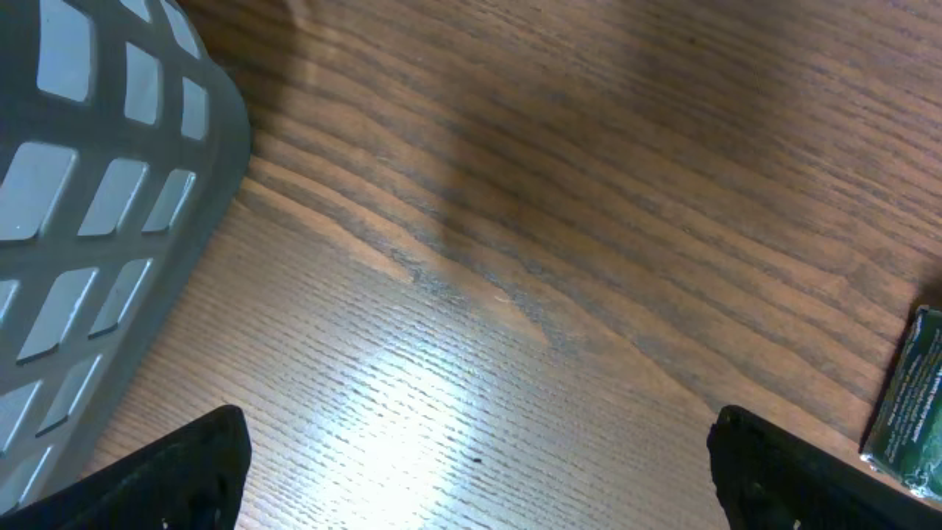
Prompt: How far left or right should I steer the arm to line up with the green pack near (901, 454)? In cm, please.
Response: It's 15.5 cm right.

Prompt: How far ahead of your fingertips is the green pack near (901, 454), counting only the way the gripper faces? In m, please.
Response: 0.054 m.

